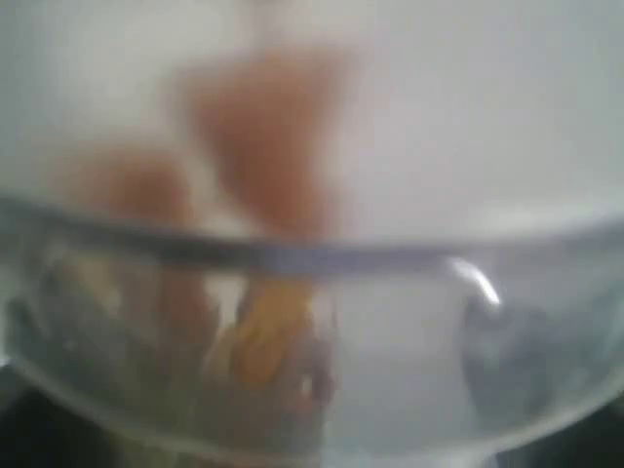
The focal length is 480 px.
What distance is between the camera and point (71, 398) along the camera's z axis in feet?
0.250

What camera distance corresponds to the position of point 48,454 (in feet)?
0.225

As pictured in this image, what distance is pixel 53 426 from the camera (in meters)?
0.070

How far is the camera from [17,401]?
0.069m

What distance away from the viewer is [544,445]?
0.084 meters

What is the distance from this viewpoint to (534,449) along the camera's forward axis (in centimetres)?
8.7

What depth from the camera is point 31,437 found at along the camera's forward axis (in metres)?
0.064
